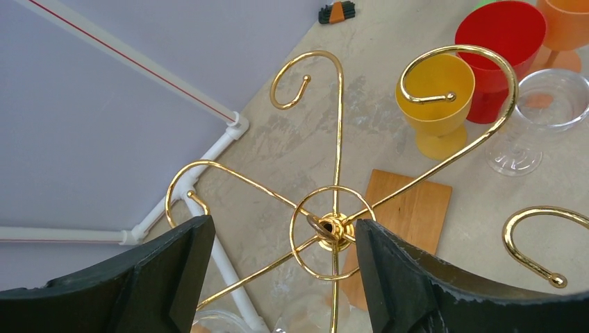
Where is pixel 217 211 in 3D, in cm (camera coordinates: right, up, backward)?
(-17.3, -9.0, -63.0)

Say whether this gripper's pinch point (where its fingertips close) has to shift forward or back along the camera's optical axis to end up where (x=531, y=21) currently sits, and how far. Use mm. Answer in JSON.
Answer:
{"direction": "forward", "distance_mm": 166}

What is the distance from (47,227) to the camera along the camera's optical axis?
55.1cm

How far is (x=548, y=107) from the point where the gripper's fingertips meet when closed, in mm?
298

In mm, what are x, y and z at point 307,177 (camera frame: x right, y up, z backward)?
(15, -15, -558)

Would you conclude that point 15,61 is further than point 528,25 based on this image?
Yes

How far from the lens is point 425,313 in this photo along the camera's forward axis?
68 millimetres

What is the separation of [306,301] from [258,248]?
133 millimetres

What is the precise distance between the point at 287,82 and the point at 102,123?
0.352 m

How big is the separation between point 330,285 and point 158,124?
42.7 cm

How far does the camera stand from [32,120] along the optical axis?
0.430 meters

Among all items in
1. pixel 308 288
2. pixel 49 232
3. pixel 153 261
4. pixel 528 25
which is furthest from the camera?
pixel 49 232

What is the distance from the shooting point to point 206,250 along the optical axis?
134mm

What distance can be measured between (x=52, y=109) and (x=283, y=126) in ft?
1.232

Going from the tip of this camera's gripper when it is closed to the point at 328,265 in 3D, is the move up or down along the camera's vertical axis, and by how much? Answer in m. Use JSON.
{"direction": "down", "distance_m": 0.137}

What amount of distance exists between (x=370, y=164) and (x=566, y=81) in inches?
11.00

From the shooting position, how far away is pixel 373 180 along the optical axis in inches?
19.21

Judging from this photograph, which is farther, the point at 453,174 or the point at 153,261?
the point at 453,174

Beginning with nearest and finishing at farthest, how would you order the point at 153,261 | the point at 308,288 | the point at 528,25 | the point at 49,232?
the point at 153,261, the point at 528,25, the point at 308,288, the point at 49,232

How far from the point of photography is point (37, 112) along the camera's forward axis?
42.7 centimetres

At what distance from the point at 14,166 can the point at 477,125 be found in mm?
713

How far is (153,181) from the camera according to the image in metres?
0.641

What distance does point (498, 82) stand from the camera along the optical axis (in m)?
0.334

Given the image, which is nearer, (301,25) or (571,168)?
(571,168)

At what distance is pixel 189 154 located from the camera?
2.144ft

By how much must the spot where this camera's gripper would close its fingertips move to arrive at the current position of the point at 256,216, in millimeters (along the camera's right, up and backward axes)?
(-75, -69, -436)

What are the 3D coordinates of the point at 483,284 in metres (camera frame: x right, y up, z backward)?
(0.042, -0.026, -0.067)
